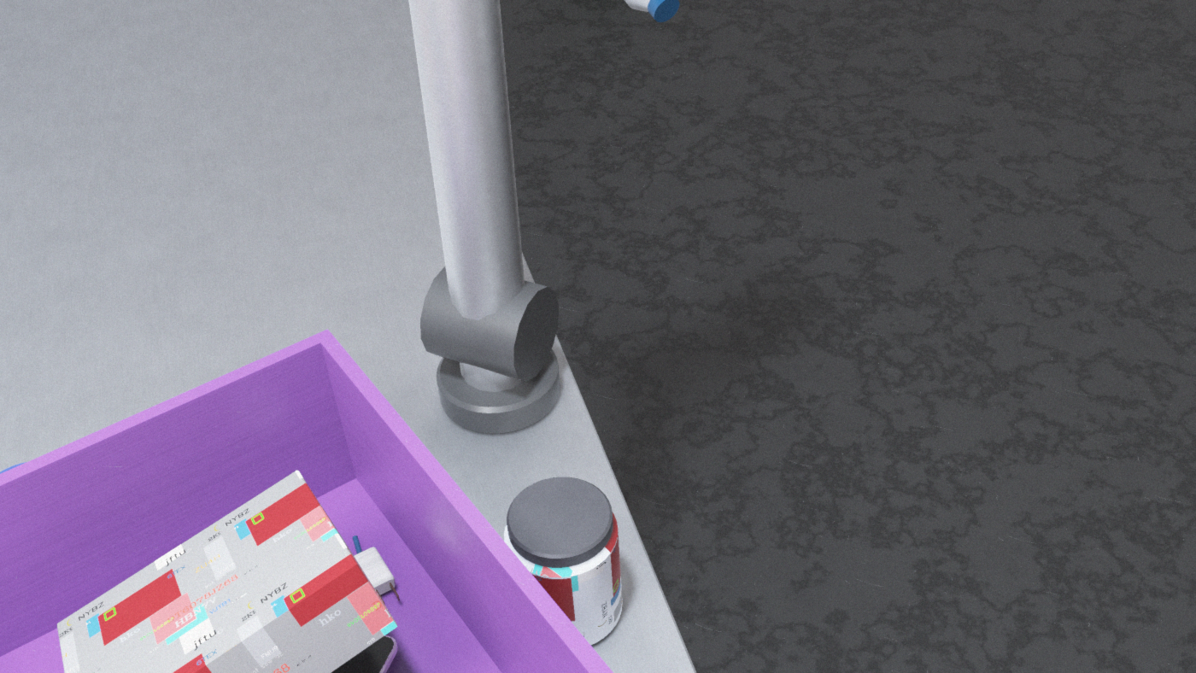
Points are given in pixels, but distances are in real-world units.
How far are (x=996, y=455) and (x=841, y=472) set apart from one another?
0.286 meters

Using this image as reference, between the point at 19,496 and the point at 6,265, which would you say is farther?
the point at 6,265

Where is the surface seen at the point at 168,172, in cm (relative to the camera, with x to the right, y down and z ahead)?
(-53.8, -20.5, 154.9)

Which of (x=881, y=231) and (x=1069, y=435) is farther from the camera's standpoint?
(x=881, y=231)

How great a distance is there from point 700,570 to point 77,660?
1353 millimetres

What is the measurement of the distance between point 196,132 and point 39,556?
782 mm

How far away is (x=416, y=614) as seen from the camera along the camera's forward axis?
40.16 inches

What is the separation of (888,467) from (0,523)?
1.622 metres

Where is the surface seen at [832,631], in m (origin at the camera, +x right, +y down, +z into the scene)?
(0.374, 0.471, 1.973)

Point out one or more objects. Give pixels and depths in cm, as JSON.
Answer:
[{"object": "plug", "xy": [377, 571], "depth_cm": 103.0}]

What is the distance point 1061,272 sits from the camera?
2623 millimetres

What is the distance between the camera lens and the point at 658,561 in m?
2.095

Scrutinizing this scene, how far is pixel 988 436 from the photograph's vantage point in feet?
7.463

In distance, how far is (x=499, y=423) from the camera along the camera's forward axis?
116.3 centimetres

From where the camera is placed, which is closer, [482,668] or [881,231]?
[482,668]

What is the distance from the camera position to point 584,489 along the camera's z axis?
96.0 cm

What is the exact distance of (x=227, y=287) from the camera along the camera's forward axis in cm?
136.8

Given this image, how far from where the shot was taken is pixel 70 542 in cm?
98.8
